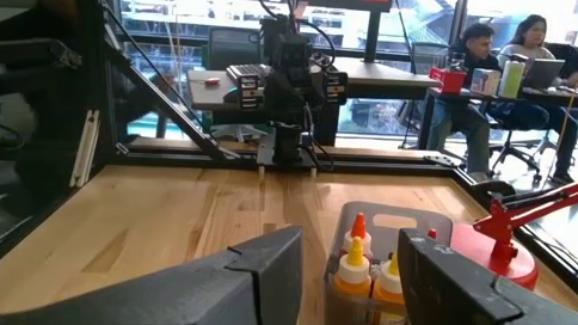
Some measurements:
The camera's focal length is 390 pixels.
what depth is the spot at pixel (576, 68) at 256.0cm, roughly.
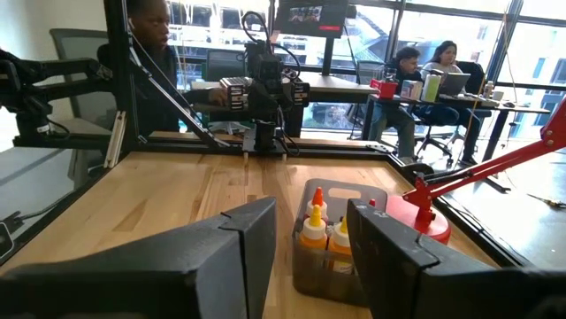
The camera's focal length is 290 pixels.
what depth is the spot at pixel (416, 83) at 238.1cm, roughly.
